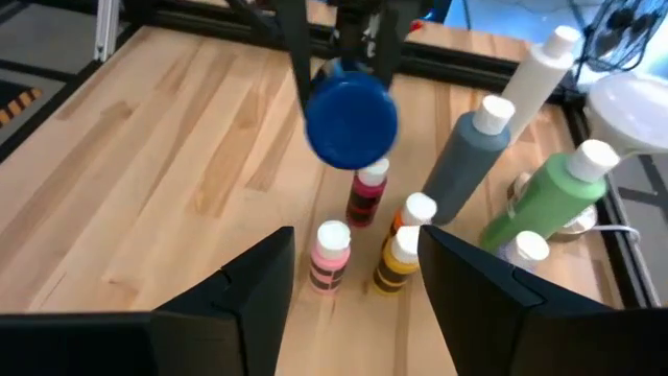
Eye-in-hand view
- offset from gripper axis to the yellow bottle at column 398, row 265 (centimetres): right by 4.6 / down by 11.2
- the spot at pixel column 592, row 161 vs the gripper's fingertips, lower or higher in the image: higher
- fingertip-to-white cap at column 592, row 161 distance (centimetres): 24.5
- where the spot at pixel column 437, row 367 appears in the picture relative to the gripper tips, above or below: below
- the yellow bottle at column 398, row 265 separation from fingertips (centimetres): 19.5
